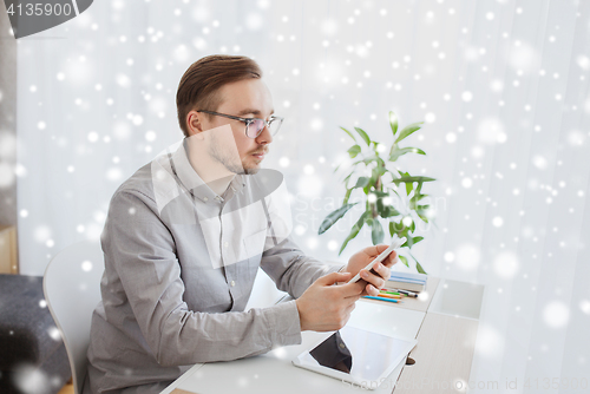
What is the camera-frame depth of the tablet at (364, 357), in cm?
84.3
